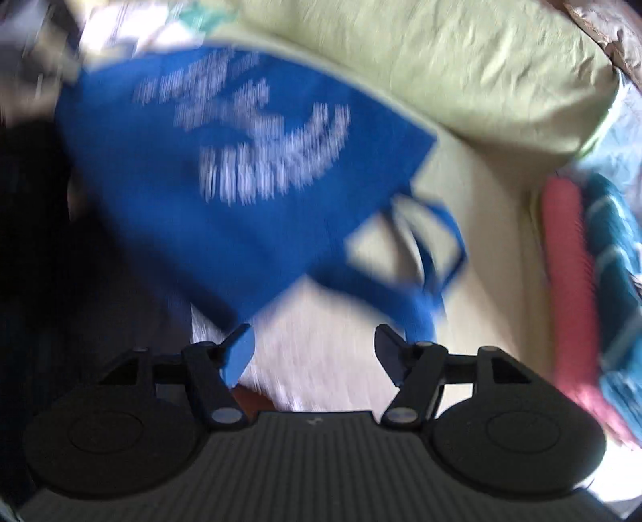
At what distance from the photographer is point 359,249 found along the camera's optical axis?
30.8 centimetres

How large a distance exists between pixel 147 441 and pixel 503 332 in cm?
39.0

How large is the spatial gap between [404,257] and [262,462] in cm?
29.9

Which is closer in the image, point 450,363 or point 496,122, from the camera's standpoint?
point 450,363

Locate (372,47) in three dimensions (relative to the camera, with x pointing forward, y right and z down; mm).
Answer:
(580, 146, -522)

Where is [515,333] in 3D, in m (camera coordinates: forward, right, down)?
(0.322, 0.267, 0.091)

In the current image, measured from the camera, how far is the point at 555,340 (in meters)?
0.331

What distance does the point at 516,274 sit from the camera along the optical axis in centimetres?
38.9

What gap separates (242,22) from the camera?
58.9 cm

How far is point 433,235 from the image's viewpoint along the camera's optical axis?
0.345m

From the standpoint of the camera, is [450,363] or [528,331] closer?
[450,363]

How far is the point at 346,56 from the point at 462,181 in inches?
17.15

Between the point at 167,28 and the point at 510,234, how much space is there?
0.804m

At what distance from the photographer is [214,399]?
0.063 m

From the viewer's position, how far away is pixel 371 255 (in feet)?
1.014

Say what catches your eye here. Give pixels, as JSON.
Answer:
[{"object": "bag", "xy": [224, 168]}]

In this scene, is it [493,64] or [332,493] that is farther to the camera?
[493,64]

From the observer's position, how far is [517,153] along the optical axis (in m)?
0.588
